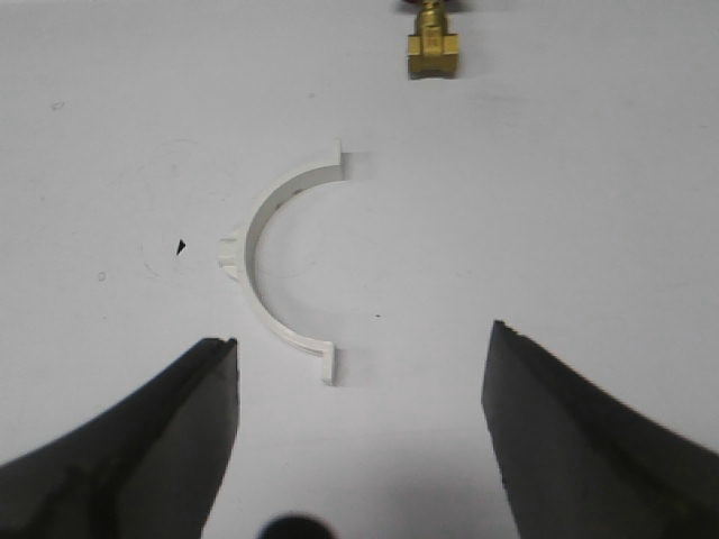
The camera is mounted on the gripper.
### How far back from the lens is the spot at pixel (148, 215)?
363mm

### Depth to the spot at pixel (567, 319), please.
317mm

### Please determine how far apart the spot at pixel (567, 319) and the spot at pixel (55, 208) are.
333mm

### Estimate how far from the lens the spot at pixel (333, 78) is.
395mm

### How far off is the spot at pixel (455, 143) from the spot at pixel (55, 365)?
283mm

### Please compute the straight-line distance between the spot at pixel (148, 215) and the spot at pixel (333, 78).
159mm

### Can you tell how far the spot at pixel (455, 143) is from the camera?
367mm

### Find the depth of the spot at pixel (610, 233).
334mm

